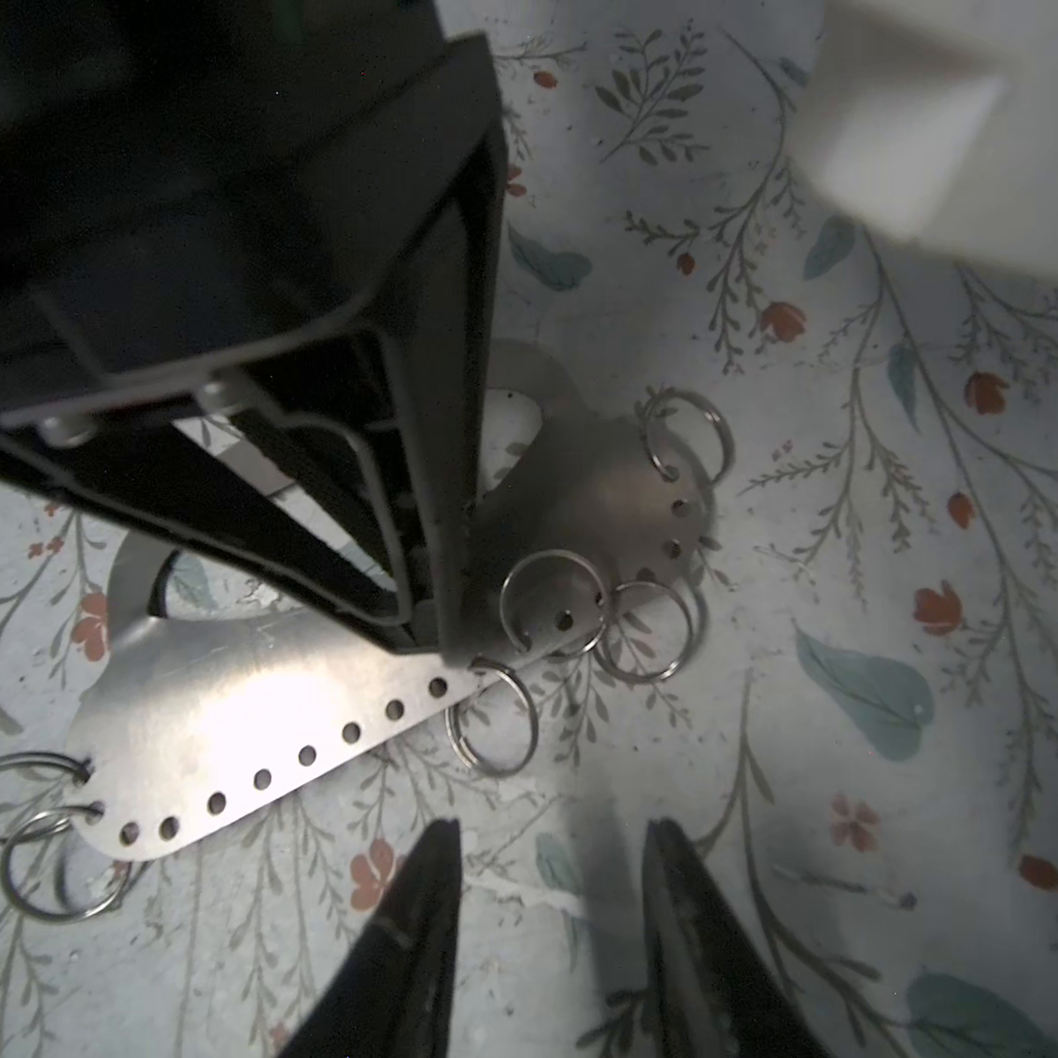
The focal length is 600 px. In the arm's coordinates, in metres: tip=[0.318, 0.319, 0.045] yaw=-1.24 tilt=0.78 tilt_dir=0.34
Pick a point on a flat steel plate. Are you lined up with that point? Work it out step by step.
Flat steel plate: at (250, 706)
Where the gripper would land if lowered vertically: (549, 817)
Error right in the image ≈ -0.069 m
Error up in the image ≈ 0.021 m
Image right, in the arm's axes = (cos(yaw), sin(yaw)) = (cos(-1.24), sin(-1.24)) = (0.325, -0.946)
Image up, in the arm's axes = (-sin(yaw), cos(yaw)) = (0.946, 0.325)
Move = error right * image right + error up * image up = -0.069 * (0.325, -0.946) + 0.021 * (0.946, 0.325) = (-0.003, 0.072) m
Target = tip + move = (0.318, 0.319) + (-0.003, 0.072) = (0.315, 0.391) m
Distance to move = sqrt((-0.003)^2 + 0.072^2) = 0.072 m
Lined up (within 0.02 m)? 0.072 >= 0.02, so no
